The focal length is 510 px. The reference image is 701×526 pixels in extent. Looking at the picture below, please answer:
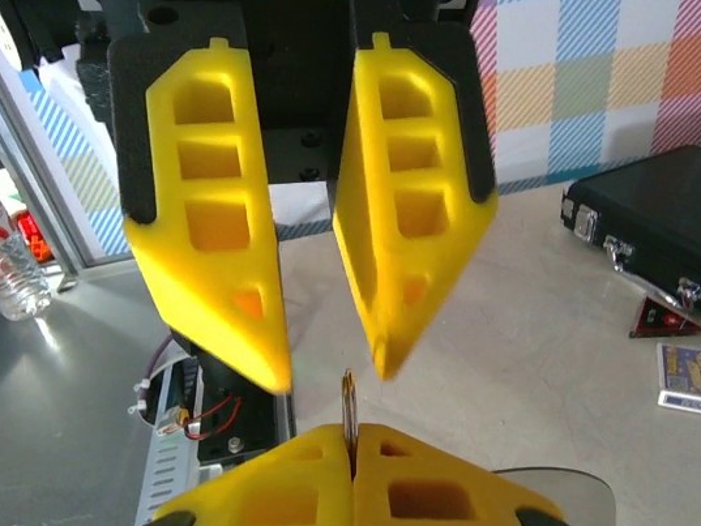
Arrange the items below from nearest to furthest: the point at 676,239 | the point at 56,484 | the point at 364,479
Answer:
1. the point at 364,479
2. the point at 56,484
3. the point at 676,239

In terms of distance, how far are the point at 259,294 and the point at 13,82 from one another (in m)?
0.70

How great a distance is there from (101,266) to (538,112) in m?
0.69

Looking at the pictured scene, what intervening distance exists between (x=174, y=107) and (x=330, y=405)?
416 millimetres

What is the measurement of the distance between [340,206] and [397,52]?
0.05 meters

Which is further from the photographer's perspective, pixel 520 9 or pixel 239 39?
pixel 520 9

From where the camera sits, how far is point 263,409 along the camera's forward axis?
0.47 meters

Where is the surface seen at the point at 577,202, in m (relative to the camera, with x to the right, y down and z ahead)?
(0.269, -0.071, 0.607)

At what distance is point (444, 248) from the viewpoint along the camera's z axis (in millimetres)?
96

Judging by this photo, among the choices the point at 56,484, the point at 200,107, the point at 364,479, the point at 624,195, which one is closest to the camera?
the point at 364,479

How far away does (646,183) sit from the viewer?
595 mm

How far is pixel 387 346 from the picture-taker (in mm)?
94

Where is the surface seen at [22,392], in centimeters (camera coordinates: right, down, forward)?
(-35.6, 14.0, 54.8)

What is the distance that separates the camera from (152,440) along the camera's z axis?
472mm

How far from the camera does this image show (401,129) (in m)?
0.10

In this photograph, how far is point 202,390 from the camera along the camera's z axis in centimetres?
50.9

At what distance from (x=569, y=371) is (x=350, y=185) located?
0.42 m

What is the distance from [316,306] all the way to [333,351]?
0.270ft

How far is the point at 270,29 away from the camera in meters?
0.12

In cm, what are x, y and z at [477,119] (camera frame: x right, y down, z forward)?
(2.6, -2.9, 10.4)

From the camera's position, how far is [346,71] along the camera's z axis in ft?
0.40

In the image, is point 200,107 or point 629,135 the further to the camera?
point 629,135

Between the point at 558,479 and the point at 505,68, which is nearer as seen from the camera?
the point at 558,479
